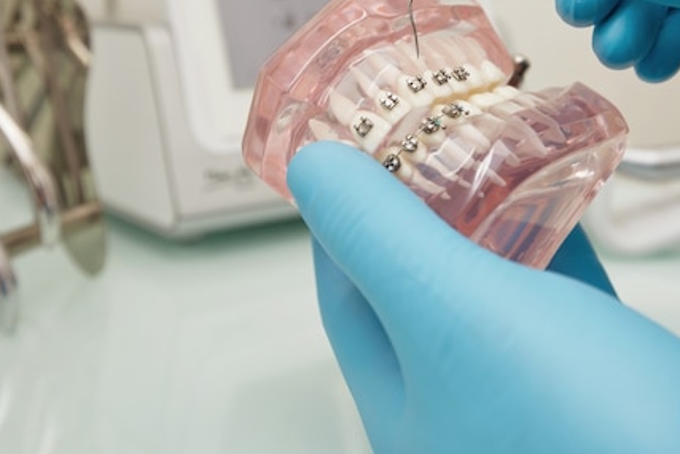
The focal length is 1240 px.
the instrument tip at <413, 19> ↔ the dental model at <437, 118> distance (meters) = 0.027
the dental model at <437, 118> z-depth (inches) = 9.2
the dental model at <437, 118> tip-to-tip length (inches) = 2.7
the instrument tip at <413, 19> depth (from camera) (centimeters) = 25.1
